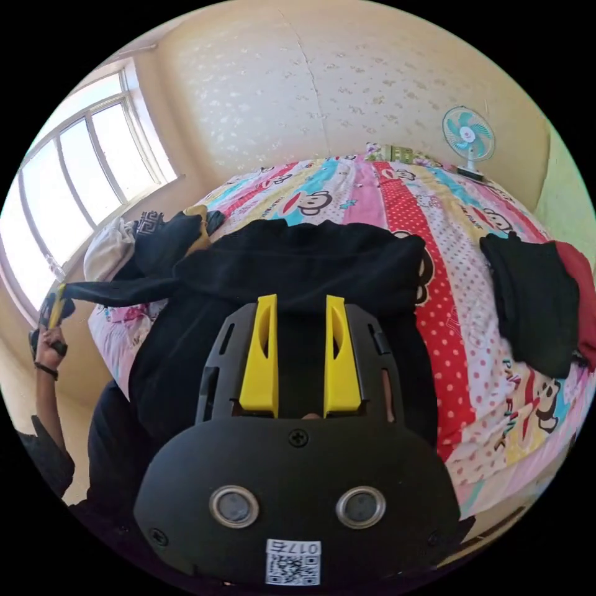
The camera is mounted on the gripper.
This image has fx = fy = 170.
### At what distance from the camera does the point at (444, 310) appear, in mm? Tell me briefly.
In this image, the depth of the point at (444, 310) is roughly 202 millimetres.

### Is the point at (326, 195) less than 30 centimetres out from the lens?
Nope

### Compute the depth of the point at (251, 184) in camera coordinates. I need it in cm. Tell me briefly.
The distance between the lens and the point at (251, 184) is 93.6 centimetres.

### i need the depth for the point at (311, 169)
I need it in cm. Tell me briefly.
From the viewpoint of this photo, the point at (311, 169) is 87.2 centimetres away.

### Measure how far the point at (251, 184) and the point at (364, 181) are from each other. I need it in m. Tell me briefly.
The distance separating the point at (251, 184) and the point at (364, 181) is roughly 0.713 metres.

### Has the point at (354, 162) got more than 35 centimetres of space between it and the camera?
Yep

